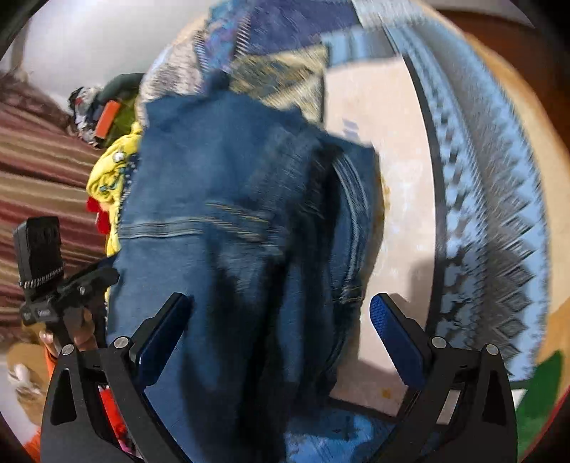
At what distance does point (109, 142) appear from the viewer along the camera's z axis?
123.7cm

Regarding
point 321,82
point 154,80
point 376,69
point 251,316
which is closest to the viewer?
point 251,316

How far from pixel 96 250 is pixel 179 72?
1.538 meters

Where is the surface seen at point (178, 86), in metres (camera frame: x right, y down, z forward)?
(-0.248, -0.372, 0.411)

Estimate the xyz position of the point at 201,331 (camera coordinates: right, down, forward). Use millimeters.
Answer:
(-36, 45, 92)

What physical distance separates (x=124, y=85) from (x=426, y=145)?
70.62 inches

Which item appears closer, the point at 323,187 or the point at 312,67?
the point at 323,187

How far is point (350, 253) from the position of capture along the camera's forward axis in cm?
11.0

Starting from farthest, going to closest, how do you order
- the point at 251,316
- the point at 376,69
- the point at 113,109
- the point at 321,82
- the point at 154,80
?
1. the point at 113,109
2. the point at 154,80
3. the point at 321,82
4. the point at 376,69
5. the point at 251,316

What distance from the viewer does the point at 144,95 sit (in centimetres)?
42.6

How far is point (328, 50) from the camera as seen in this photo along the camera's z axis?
0.172 meters

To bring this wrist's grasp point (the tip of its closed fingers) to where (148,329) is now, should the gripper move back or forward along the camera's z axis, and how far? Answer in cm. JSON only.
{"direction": "back", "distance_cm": 6.0}

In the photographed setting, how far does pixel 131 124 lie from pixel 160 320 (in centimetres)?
167.9

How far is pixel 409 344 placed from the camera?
61 millimetres

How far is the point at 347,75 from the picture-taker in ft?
0.489

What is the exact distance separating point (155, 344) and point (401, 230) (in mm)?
132

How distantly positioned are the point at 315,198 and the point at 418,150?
2.91 inches

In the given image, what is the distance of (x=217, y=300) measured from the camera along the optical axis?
0.099m

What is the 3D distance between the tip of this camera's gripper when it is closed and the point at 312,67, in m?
0.221

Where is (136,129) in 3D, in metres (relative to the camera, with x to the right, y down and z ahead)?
(-0.409, -0.308, 0.480)

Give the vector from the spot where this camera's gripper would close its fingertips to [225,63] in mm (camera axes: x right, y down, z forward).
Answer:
(-83, -308, 129)

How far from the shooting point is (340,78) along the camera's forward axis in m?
0.153

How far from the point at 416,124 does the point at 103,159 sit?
2.298 ft

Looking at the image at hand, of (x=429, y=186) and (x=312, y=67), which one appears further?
(x=312, y=67)

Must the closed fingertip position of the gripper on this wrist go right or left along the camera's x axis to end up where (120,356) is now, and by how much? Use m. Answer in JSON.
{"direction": "left", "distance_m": 0.053}

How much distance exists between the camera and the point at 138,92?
112.7 centimetres

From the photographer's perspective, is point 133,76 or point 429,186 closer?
point 429,186
